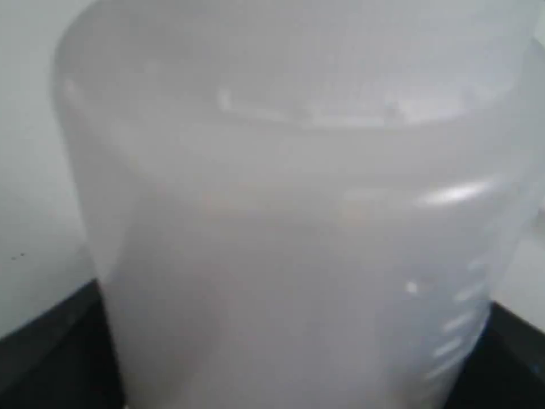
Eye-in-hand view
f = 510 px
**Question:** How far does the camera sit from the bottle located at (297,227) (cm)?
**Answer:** 23.6 cm

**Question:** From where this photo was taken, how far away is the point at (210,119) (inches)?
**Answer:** 10.8 in

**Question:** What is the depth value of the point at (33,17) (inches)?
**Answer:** 12.5 in

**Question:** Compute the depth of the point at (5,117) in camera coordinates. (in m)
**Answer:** 0.269 m

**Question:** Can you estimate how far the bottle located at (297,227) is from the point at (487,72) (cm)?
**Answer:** 18.1 cm

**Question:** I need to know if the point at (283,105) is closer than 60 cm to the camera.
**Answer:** yes

